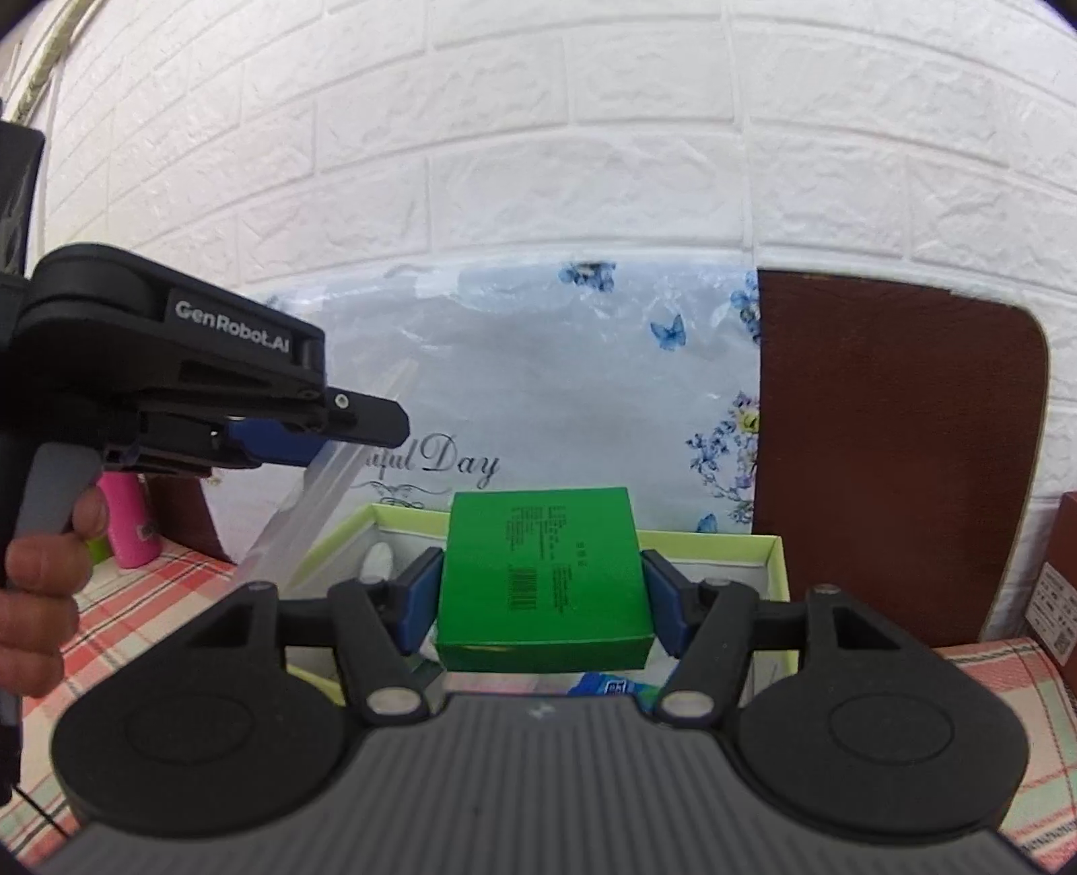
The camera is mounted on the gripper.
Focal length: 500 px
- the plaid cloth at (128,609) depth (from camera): 34 cm.
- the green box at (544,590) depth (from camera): 12 cm.
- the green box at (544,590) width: 5 cm.
